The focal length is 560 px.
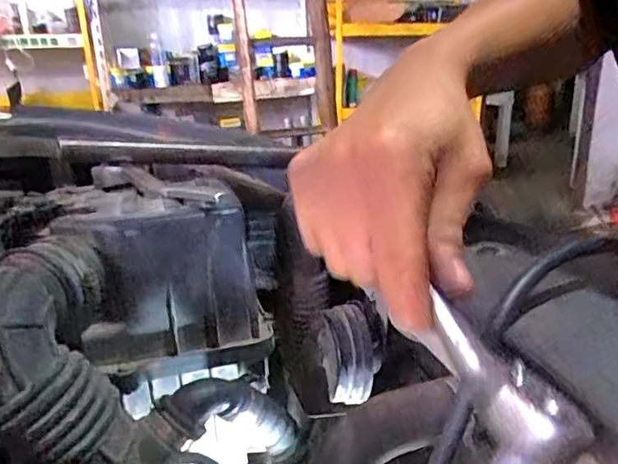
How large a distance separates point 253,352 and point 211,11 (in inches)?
94.24

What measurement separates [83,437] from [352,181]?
27.4cm

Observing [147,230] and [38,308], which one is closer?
[38,308]

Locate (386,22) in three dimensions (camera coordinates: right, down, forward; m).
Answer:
(0.324, -0.872, 2.376)

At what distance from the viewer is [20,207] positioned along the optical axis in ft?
1.508

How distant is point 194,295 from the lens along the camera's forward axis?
1.588 feet

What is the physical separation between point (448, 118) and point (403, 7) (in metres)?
2.340

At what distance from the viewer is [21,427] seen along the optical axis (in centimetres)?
35.7

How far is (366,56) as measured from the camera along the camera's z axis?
268.4cm

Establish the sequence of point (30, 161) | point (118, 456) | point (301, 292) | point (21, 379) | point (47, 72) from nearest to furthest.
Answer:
point (21, 379) → point (118, 456) → point (301, 292) → point (30, 161) → point (47, 72)

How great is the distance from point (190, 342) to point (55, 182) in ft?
1.496

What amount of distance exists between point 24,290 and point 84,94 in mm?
2336

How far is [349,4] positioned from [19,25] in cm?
130.6

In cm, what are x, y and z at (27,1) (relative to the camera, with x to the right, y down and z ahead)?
(-104.3, -85.5, 211.9)

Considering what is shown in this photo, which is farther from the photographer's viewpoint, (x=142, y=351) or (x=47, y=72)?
(x=47, y=72)

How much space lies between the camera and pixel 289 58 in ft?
7.909

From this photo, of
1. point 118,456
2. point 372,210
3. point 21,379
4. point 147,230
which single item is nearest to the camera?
point 372,210

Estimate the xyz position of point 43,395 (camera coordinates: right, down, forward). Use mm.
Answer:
(-171, 106, 362)

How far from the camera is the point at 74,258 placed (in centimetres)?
43.5

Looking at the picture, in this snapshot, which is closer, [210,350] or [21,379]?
[21,379]

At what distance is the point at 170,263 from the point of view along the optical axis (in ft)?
1.544

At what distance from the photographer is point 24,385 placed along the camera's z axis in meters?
0.362

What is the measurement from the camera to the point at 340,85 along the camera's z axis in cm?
253.2
